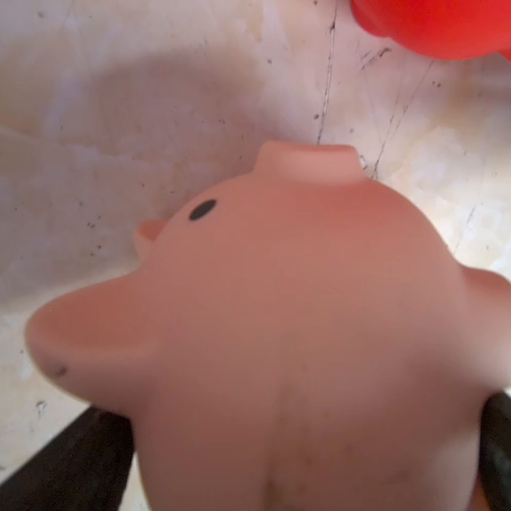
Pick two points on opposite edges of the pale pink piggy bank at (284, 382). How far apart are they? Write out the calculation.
True span ≈ 8.2 cm
Endpoints: (146, 492), (450, 253)
Span in pixels = √((450 - 146)² + (492 - 253)²) = 387 px
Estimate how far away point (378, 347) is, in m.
0.068
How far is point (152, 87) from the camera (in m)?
0.136
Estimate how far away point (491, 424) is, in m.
0.082
